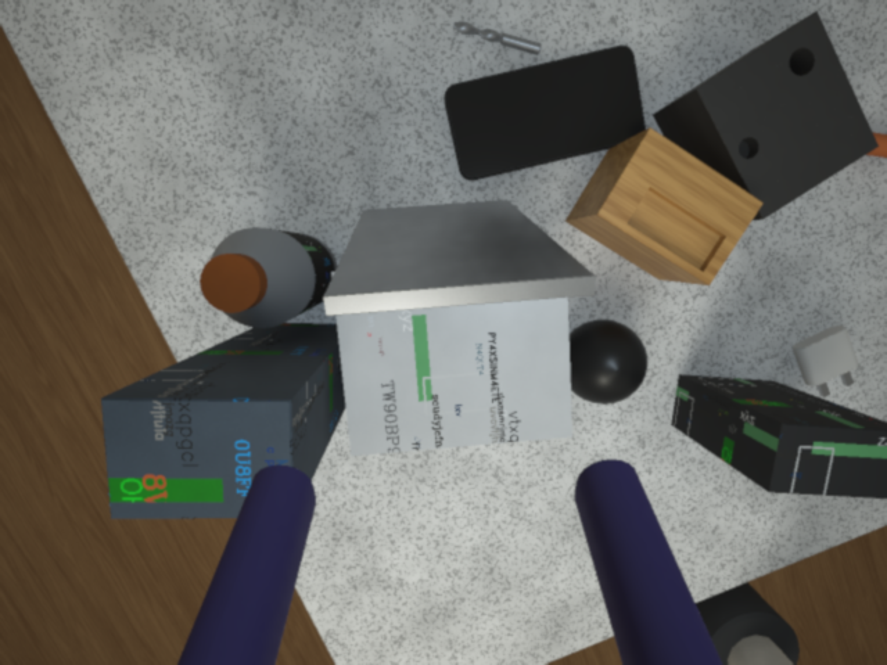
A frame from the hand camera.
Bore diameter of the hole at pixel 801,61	18 mm
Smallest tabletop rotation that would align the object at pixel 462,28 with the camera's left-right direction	14°
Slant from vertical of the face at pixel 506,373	90°
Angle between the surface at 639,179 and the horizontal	0°
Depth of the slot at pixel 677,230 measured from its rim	7 mm
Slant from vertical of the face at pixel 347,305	75°
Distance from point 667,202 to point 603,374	127 mm
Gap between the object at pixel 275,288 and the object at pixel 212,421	12 mm
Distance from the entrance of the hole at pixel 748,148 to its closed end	11 mm
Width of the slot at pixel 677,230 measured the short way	28 mm
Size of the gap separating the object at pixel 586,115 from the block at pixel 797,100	10 mm
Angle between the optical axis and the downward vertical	9°
